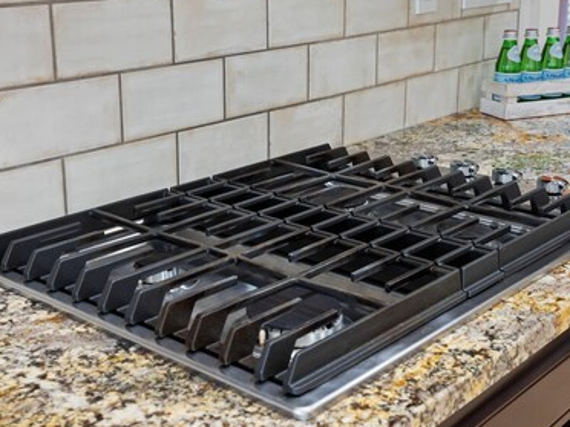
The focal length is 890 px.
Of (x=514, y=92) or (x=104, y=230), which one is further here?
(x=514, y=92)

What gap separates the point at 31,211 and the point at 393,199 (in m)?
0.53

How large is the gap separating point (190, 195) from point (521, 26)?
4.02ft

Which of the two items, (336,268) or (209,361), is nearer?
(209,361)

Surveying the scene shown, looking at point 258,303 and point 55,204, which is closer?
point 258,303

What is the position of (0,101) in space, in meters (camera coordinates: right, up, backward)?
(-0.38, 0.15, -1.20)

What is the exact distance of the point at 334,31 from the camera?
1707 mm

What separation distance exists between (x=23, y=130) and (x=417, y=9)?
984 millimetres

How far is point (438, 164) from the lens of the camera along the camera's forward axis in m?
1.68

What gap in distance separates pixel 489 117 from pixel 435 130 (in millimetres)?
201

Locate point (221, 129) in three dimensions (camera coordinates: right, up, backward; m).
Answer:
(-0.11, 0.14, -1.52)

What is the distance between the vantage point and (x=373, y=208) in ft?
4.41

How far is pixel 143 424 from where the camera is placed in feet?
2.63

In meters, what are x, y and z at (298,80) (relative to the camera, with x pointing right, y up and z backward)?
(0.02, 0.25, -1.65)

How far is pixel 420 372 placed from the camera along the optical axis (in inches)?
35.1

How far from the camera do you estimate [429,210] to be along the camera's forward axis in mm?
1358

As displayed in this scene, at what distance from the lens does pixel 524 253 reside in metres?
1.17

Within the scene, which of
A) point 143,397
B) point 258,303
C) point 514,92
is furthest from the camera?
point 514,92

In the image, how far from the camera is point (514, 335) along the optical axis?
3.20 feet

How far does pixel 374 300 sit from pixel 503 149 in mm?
890

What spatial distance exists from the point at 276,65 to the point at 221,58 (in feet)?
0.47

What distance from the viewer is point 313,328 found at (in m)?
0.91

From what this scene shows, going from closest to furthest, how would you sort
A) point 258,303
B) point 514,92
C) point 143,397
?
point 143,397, point 258,303, point 514,92
